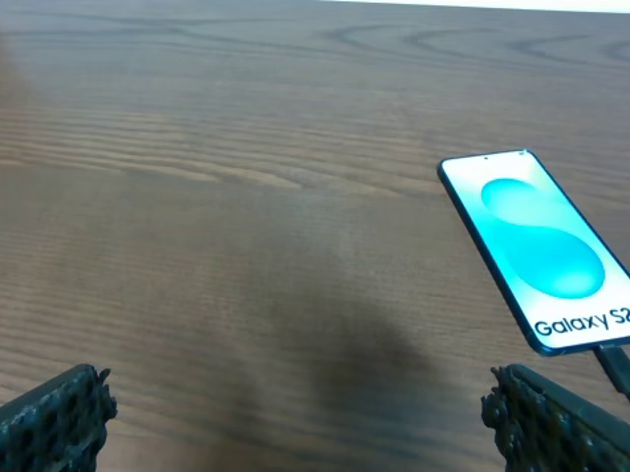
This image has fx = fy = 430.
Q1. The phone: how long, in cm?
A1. 15.7 centimetres

